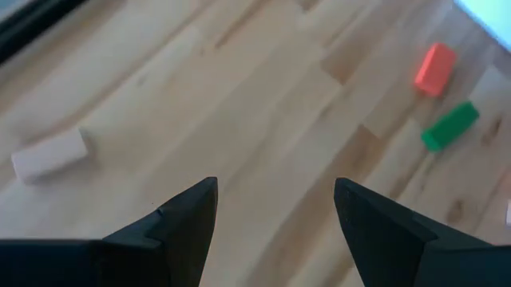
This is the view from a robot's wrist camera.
Q: Compute the distance along the gripper's forward axis from the finger tips to the red block.
A: 22.7 cm
Q: Compute the distance along the gripper's forward axis from the finger tips to the green bar.
A: 20.4 cm
Q: Do we move right or left to line up with the red block?
A: Right
